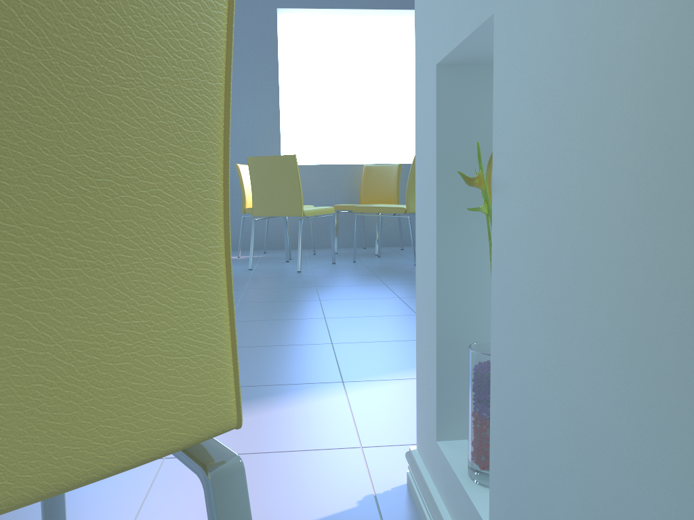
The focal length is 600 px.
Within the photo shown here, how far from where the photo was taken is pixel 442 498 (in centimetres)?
78

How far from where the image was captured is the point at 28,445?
25 centimetres

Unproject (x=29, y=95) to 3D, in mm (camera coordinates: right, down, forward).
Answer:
(-124, -64, 235)

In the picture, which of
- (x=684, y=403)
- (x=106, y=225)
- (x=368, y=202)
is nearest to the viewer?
(x=106, y=225)

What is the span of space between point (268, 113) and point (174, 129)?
487cm

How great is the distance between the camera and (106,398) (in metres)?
0.27

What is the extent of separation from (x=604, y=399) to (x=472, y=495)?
346 mm

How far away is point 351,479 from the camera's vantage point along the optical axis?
3.21 feet

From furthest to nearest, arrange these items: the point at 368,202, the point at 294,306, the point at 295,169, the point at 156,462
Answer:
the point at 368,202, the point at 295,169, the point at 294,306, the point at 156,462

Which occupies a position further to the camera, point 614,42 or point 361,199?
point 361,199

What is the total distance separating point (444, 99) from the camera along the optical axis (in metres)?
0.76

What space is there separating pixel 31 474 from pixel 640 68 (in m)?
0.35

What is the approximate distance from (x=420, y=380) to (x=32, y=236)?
72 centimetres

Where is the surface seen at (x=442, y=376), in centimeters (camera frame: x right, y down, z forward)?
(13, 15, 80)

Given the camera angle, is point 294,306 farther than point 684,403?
Yes

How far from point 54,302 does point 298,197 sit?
3.37 metres

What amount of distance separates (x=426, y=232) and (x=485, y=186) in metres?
0.22

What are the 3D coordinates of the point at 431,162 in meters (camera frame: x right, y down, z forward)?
(0.11, -0.13, 0.79)

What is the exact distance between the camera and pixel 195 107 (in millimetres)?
295

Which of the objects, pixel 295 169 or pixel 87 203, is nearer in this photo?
pixel 87 203

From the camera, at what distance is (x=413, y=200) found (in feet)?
12.7

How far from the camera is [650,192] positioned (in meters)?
0.31

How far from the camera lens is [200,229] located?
0.31 metres
